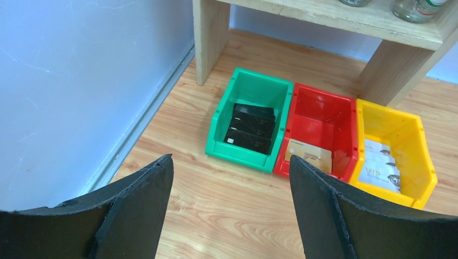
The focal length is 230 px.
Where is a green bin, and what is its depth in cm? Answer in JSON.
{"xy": [220, 113], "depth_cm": 39.7}
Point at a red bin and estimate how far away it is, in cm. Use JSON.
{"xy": [345, 102], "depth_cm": 44.9}
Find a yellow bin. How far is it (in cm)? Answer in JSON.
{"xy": [418, 135], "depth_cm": 40.8}
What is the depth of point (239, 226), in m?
0.366
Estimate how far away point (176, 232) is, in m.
0.353
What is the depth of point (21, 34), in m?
0.253
